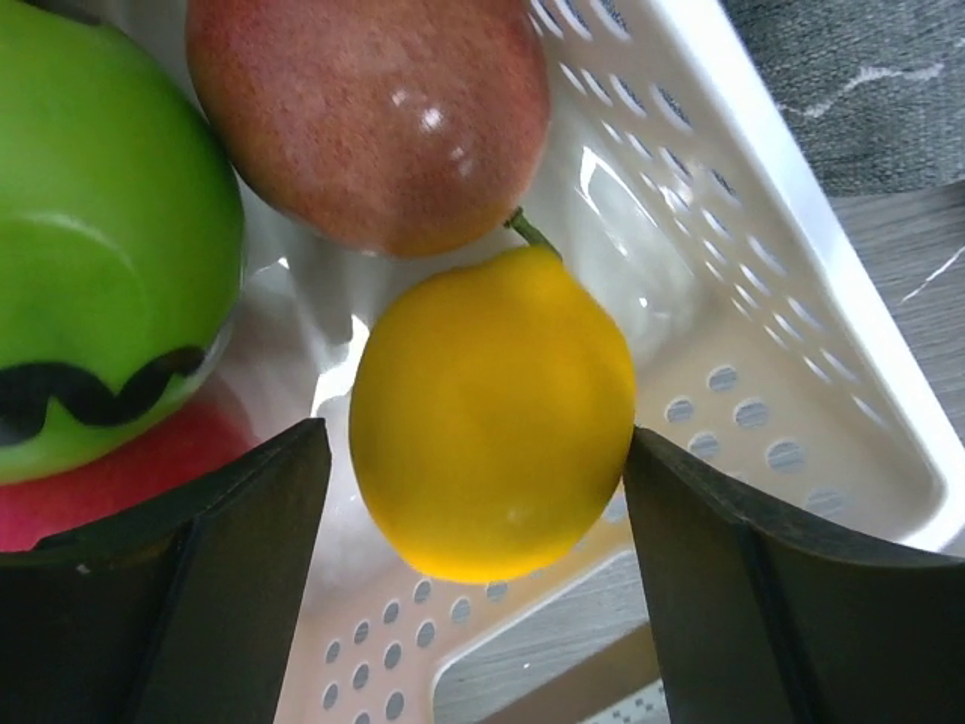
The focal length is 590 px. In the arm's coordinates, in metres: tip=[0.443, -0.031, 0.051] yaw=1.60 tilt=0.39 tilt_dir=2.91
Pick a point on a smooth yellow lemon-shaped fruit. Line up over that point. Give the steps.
Smooth yellow lemon-shaped fruit: at (490, 415)
Going straight down, the gripper lands at: (474, 432)
Offset right in the picture ≈ 0.000 m
Offset up in the picture ≈ 0.025 m
Picture right, in the arm's axes = (cos(yaw), sin(yaw)) = (cos(1.60), sin(1.60)) = (-0.029, 1.000)
Picture up, in the arm's axes = (-sin(yaw), cos(yaw)) = (-1.000, -0.029)
Move = offset right × picture right + offset up × picture up = 0.000 × (-0.029, 1.000) + 0.025 × (-1.000, -0.029) = (-0.025, -0.001) m
Goal = tip + move = (0.443, -0.031) + (-0.025, -0.001) = (0.418, -0.032) m
Length of the move = √((-0.025)² + (-0.001)²) = 0.025 m
Lined up already (within 0.02 m)? 0.025 ≥ 0.02, so no
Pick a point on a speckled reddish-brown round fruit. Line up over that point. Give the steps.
Speckled reddish-brown round fruit: at (370, 113)
Going straight down, the gripper lands at: (474, 432)
Offset right in the picture ≈ -0.019 m
Offset up in the picture ≈ 0.078 m
Picture right, in the arm's axes = (cos(yaw), sin(yaw)) = (cos(1.60), sin(1.60)) = (-0.029, 1.000)
Picture up, in the arm's axes = (-sin(yaw), cos(yaw)) = (-1.000, -0.029)
Move = offset right × picture right + offset up × picture up = -0.019 × (-0.029, 1.000) + 0.078 × (-1.000, -0.029) = (-0.077, -0.021) m
Goal = tip + move = (0.443, -0.031) + (-0.077, -0.021) = (0.366, -0.052) m
Length of the move = √((-0.077)² + (-0.021)²) = 0.080 m
Lined up already (within 0.02 m)? 0.080 ≥ 0.02, so no
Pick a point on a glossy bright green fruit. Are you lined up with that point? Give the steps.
Glossy bright green fruit: at (106, 227)
Going straight down, the gripper lands at: (474, 432)
Offset right in the picture ≈ -0.054 m
Offset up in the picture ≈ 0.065 m
Picture right, in the arm's axes = (cos(yaw), sin(yaw)) = (cos(1.60), sin(1.60)) = (-0.029, 1.000)
Picture up, in the arm's axes = (-sin(yaw), cos(yaw)) = (-1.000, -0.029)
Move = offset right × picture right + offset up × picture up = -0.054 × (-0.029, 1.000) + 0.065 × (-1.000, -0.029) = (-0.063, -0.056) m
Goal = tip + move = (0.443, -0.031) + (-0.063, -0.056) = (0.380, -0.087) m
Length of the move = √((-0.063)² + (-0.056)²) = 0.084 m
Lined up (within 0.02 m)? 0.084 ≥ 0.02, so no
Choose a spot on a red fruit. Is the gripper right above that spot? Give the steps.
Red fruit: at (91, 490)
Going straight down, the gripper lands at: (474, 432)
Offset right in the picture ≈ -0.077 m
Offset up in the picture ≈ 0.010 m (measured parallel to the ground, though from here the point appears below the landing spot)
Picture right, in the arm's axes = (cos(yaw), sin(yaw)) = (cos(1.60), sin(1.60)) = (-0.029, 1.000)
Picture up, in the arm's axes = (-sin(yaw), cos(yaw)) = (-1.000, -0.029)
Move = offset right × picture right + offset up × picture up = -0.077 × (-0.029, 1.000) + 0.010 × (-1.000, -0.029) = (-0.008, -0.077) m
Goal = tip + move = (0.443, -0.031) + (-0.008, -0.077) = (0.435, -0.108) m
Length of the move = √((-0.008)² + (-0.077)²) = 0.077 m
Lined up (within 0.02 m)? 0.077 ≥ 0.02, so no
